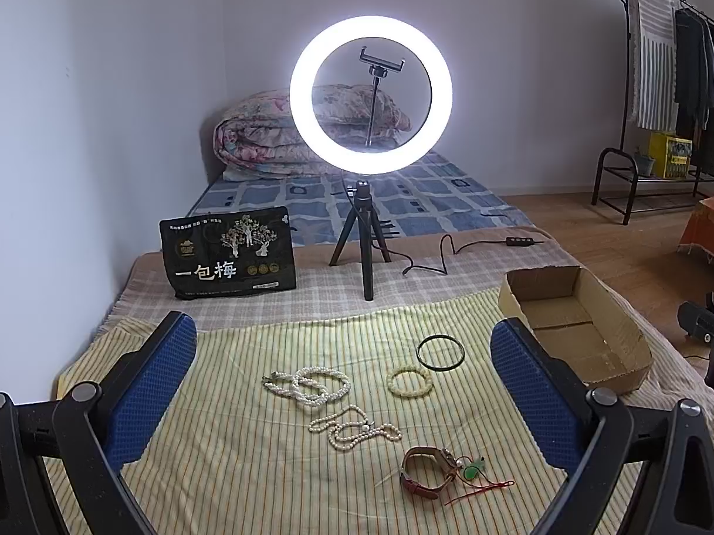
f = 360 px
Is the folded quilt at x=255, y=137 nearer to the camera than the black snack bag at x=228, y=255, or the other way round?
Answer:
the black snack bag
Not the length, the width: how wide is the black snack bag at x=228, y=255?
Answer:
approx. 15.0 centimetres
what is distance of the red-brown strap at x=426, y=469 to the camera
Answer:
approx. 30.8 centimetres
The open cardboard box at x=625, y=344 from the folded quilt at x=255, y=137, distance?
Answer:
approx. 125.5 centimetres
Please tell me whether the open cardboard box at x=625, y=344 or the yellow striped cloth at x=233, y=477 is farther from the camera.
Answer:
the open cardboard box
